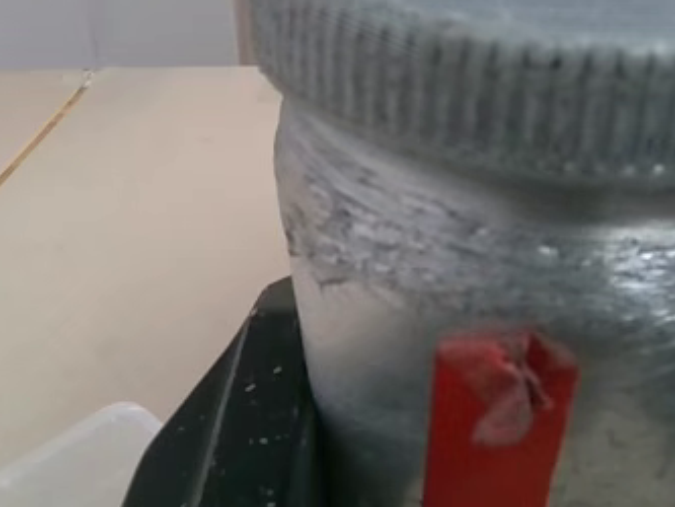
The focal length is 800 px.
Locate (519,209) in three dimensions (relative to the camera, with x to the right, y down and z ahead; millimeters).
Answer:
(12, -3, 52)

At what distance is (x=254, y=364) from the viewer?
7.3 centimetres

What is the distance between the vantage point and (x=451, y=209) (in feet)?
0.175

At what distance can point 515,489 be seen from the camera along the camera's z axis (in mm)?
59

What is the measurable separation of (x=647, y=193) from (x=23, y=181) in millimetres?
490

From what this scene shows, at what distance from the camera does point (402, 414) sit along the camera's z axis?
0.061 meters

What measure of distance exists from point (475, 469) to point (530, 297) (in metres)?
0.014

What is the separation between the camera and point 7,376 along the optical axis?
34.1 cm

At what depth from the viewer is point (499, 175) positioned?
0.167 feet

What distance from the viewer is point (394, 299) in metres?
0.058

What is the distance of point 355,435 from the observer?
0.066 m

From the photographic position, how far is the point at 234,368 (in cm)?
7.4

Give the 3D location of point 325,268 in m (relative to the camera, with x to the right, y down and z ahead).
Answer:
(-0.001, 0.001, 0.061)

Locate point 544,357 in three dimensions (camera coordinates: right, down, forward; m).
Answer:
(0.014, 0.007, 0.054)
